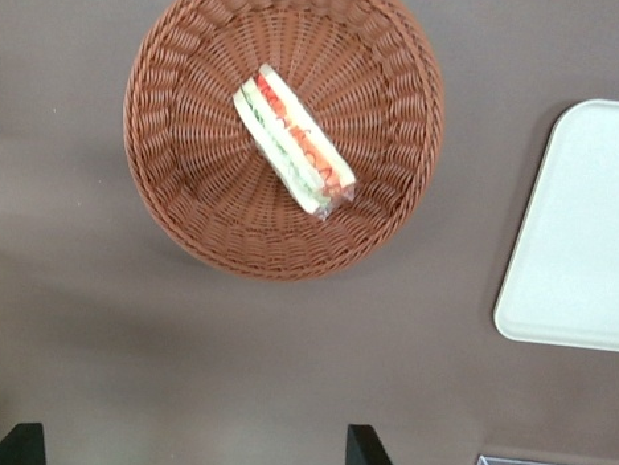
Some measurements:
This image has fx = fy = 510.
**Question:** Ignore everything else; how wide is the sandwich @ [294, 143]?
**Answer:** About 5.1cm, judging by the image.

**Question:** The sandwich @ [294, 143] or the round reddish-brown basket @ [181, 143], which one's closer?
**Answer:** I'd say the sandwich.

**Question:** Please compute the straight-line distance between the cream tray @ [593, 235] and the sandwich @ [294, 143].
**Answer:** It's about 35.6cm.

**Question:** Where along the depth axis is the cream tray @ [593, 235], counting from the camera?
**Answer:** Estimated at 54.6cm.

